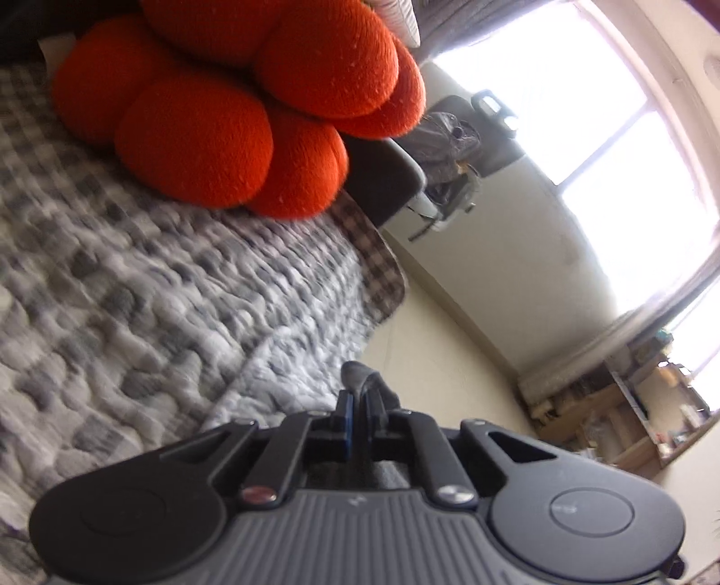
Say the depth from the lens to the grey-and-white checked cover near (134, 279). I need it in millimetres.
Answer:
approx. 148 mm
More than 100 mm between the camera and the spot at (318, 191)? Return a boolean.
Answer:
true
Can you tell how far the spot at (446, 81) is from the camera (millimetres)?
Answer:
approx. 1512 mm
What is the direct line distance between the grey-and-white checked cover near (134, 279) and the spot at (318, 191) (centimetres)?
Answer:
approx. 19.9 cm
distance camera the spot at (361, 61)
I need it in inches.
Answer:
approx. 7.9 in
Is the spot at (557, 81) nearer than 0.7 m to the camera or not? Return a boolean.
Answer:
false
